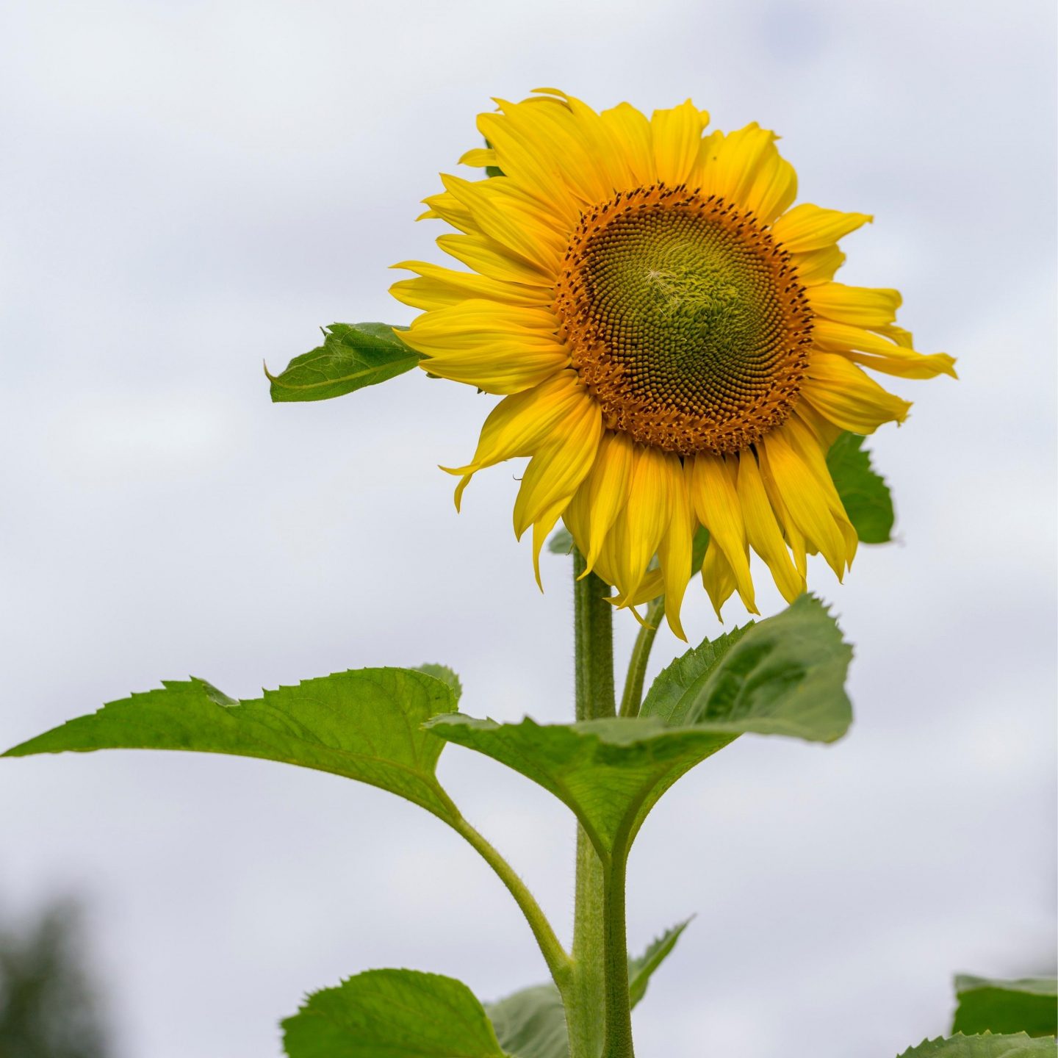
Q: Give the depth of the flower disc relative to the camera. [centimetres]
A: 67.3 cm
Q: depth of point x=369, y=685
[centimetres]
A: 60.0 cm
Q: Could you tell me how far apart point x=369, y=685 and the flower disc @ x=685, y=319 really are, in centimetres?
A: 18.1 cm
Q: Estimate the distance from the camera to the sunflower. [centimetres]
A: 66.7 cm
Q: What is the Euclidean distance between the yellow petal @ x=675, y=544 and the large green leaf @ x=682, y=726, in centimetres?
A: 9.5 cm
